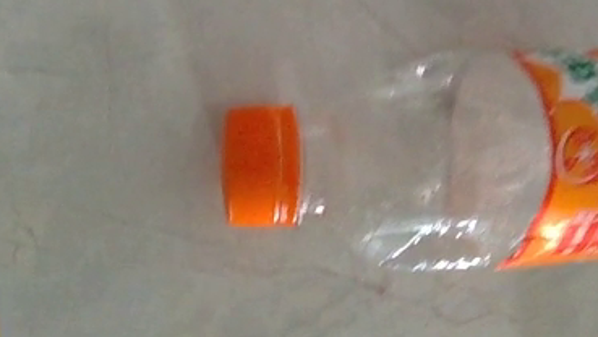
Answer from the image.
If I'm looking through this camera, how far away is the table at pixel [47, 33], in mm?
158 mm
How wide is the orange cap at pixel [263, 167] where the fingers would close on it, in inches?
0.8 in
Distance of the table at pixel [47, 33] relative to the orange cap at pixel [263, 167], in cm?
6.3 cm
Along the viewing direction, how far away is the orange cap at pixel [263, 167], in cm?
15.3 cm
